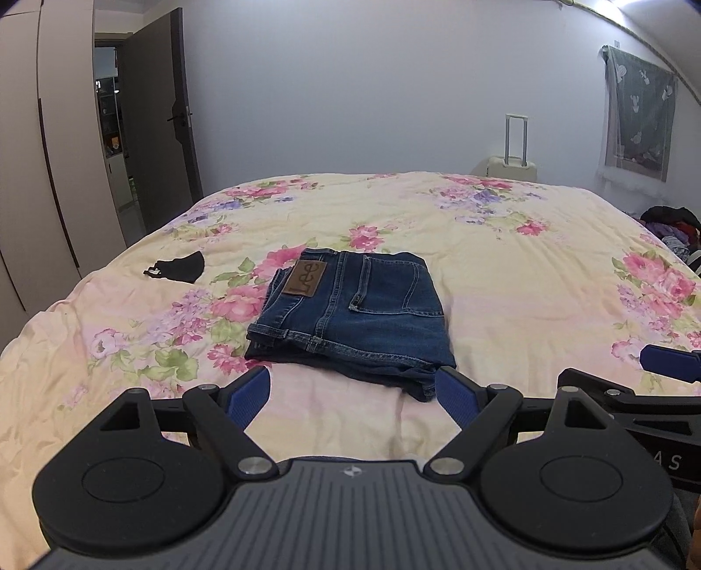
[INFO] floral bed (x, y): (504,272)
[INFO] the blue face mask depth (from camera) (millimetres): no blue face mask visible
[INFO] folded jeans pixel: (351,316)
